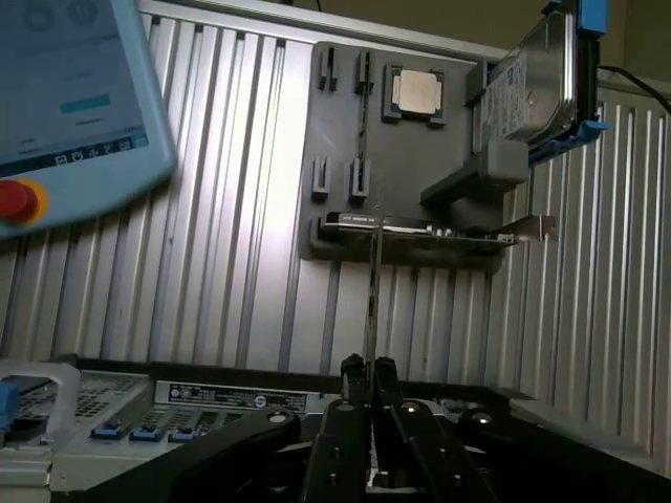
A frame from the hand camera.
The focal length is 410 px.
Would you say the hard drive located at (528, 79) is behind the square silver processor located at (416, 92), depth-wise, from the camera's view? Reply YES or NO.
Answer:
NO
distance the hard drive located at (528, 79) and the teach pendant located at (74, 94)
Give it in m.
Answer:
~0.371 meters
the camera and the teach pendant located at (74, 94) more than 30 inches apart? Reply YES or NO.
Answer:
NO
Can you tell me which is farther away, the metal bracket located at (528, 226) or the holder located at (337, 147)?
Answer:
The holder.
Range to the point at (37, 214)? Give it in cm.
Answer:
32.9 centimeters, roughly.
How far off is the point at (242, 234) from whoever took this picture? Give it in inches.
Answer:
15.2 inches.
